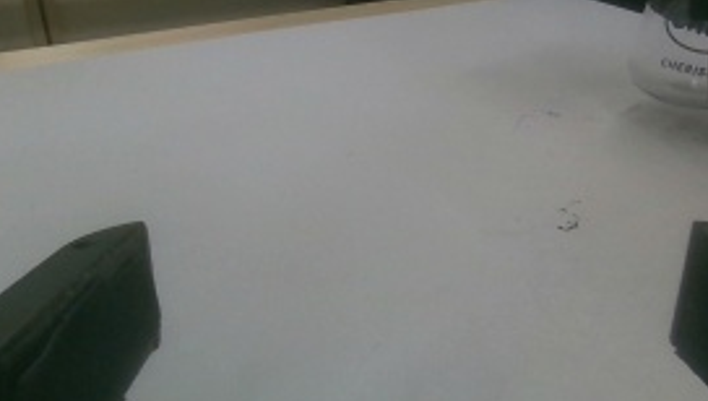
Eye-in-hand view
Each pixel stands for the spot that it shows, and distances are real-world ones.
Measure the spot at [430, 105] to the spot at [201, 115], straight line. Roughly 14 cm.
Which one is farther, camera-wise: the spot at [435, 290] or the spot at [696, 89]? The spot at [696, 89].
Between the spot at [428, 180] and the spot at [696, 89], how far is it? Roughly 17 cm.
Which of these two is further from the camera: the spot at [139, 6], the spot at [201, 115]? The spot at [139, 6].
Is the spot at [430, 105] set back farther from the camera than the spot at [428, 180]? Return a boolean. True
